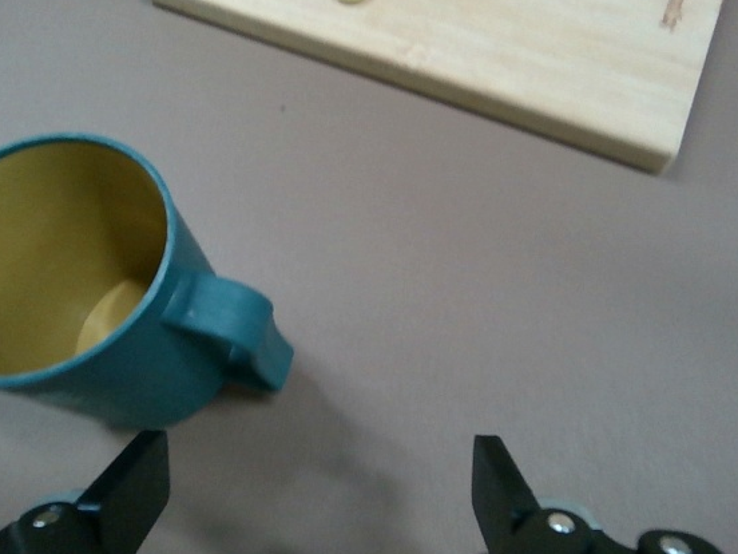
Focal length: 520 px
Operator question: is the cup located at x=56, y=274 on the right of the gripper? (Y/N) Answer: N
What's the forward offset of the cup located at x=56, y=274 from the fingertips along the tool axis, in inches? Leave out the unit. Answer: 2
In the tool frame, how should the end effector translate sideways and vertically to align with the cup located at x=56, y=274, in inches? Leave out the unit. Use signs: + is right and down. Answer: [-4, -2]
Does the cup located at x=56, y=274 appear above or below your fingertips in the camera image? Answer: above
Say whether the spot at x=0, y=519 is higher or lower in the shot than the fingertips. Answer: lower
